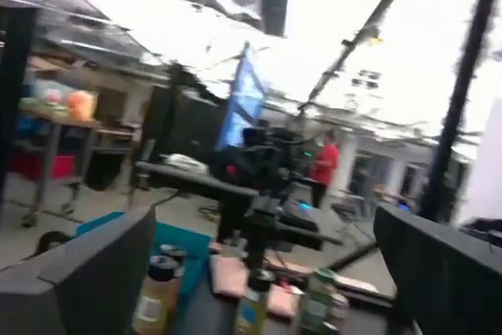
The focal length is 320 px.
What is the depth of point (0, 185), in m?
2.354
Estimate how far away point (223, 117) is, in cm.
110.3
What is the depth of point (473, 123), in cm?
355.0
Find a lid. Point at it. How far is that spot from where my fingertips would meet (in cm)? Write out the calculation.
Where the fingertips would meet: pixel (267, 217), depth: about 11.0 cm
Lid: pixel (162, 265), depth: about 45.2 cm
Ahead = object depth - fingertip depth = 45.2 - 11.0 = 34.2 cm
Right of the fingertips: about -11.8 cm
Down from the fingertips: about 12.8 cm
Straight-line distance = sqrt(ahead^2 + right^2 + down^2) = sqrt(34.2^2 + (-11.8)^2 + 12.8^2) = 38.4 cm
